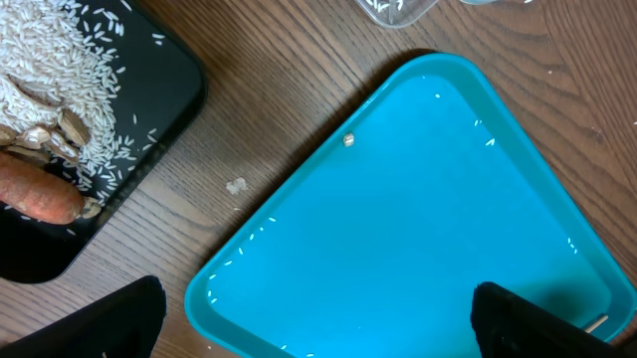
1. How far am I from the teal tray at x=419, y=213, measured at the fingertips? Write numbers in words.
twenty centimetres
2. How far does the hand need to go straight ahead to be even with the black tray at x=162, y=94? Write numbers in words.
fourteen centimetres
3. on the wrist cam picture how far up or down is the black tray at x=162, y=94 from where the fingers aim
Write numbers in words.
up by three centimetres
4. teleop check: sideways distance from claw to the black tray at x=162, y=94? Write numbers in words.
left by ten centimetres
